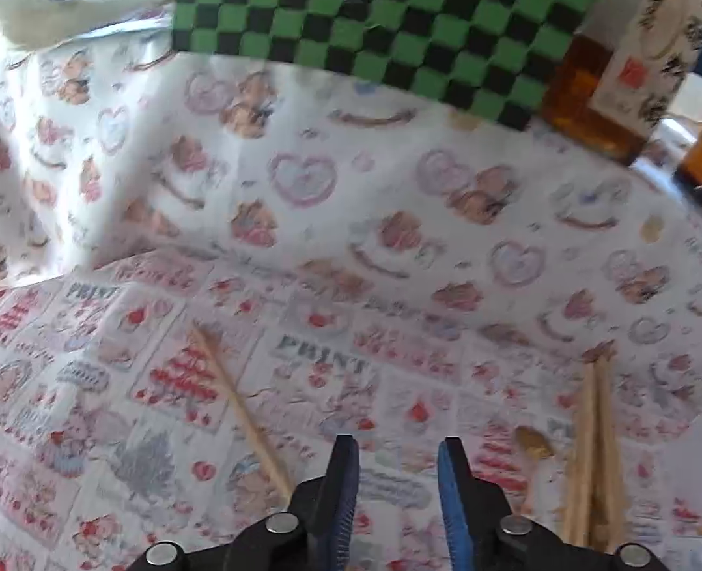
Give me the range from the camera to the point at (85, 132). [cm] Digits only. 21.0
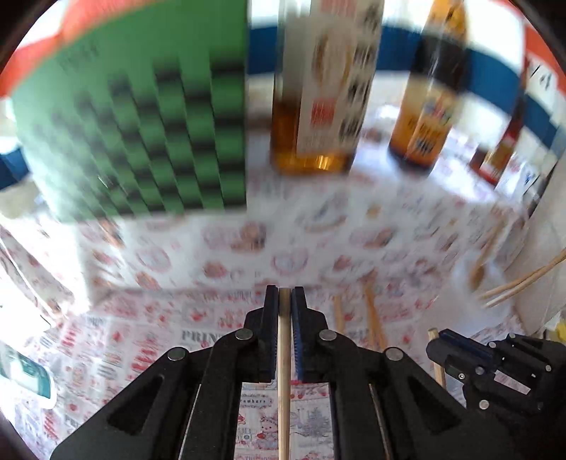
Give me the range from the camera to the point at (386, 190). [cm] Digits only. 16.4
